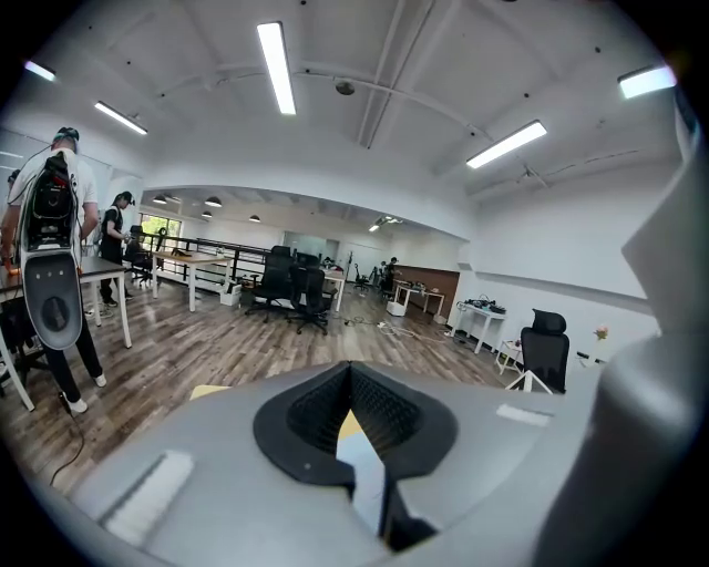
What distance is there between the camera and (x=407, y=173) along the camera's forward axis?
2.961 meters

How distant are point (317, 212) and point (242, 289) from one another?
3.088 meters

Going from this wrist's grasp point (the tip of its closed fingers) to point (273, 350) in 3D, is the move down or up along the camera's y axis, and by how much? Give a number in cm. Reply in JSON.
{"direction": "down", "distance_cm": 72.7}

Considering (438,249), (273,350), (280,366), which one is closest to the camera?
(280,366)

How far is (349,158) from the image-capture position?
109.52 inches

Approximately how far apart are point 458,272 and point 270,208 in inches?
220.97

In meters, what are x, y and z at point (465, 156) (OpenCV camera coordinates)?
(2.148, -2.272, 2.293)

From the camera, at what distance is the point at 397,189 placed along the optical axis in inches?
117.33

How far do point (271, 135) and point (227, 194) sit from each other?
2943 millimetres

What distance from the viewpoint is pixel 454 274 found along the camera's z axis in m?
4.052

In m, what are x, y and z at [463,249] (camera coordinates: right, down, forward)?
(2.793, -0.736, 3.590)

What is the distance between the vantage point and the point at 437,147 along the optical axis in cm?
240.0

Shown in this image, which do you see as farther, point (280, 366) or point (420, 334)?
point (420, 334)

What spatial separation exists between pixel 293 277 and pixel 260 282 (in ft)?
3.275

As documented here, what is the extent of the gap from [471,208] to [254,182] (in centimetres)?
469.4

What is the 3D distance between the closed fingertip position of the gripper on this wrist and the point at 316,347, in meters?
2.052

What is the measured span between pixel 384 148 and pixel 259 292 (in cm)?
352.7

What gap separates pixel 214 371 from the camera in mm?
1089

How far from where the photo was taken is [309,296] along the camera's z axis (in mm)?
2122

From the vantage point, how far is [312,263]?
1.944 metres

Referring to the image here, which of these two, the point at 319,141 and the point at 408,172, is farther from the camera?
the point at 408,172

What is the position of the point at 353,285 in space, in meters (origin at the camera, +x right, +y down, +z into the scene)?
(0.164, 0.185, 5.735)

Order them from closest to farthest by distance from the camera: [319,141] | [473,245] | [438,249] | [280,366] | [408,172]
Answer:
1. [280,366]
2. [319,141]
3. [408,172]
4. [473,245]
5. [438,249]

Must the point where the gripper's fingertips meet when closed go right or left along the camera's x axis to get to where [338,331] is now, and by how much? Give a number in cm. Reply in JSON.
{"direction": "left", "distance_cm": 17.5}

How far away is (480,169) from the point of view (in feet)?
8.141

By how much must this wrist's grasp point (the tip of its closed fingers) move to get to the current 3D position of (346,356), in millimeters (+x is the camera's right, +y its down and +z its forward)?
(-43, 858, 1781)

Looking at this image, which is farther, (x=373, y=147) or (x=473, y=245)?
(x=473, y=245)
